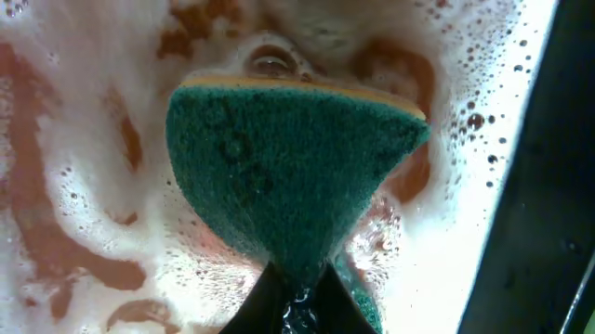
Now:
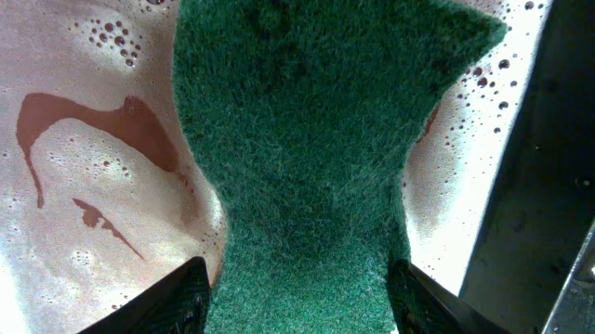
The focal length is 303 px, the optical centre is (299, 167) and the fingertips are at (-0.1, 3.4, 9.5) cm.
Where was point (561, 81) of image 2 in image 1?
[545, 145]
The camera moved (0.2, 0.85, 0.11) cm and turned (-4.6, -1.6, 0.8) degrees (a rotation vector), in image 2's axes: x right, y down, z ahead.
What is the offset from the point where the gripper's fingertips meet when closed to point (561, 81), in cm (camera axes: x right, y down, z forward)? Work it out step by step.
In image 1: (545, 145)
Lens distortion: small
Without the rotation = (545, 145) rotated by (4.6, 1.6, -0.8) degrees = (561, 116)
Parallax in y = 116 - 81 = 35 px
Pixels from centre = 116 - 167 = -51 px
Depth = (focal length * move down - pixels from centre * move ahead) / parallax = (303 * 0.85 - (-51) * 0.11) / 35 = (257.55 - (-5.61)) / 35 = 263.16 / 35 = 7.5 cm
Right of the camera = (x - centre x) * depth / focal length = (561 - 299) * 7.5 / 303 = 6.5 cm
Down from the camera = (y - centre y) * depth / focal length = (81 - 167) * 7.5 / 303 = -2.1 cm
From the fingertips = (right, down, depth) - fingertips = (6.5, -2.1, 7.5) - (-0.1, 3.4, 9.5) = (6.6, -5.5, -2.0) cm
Would the fingertips close on that exact spot? no
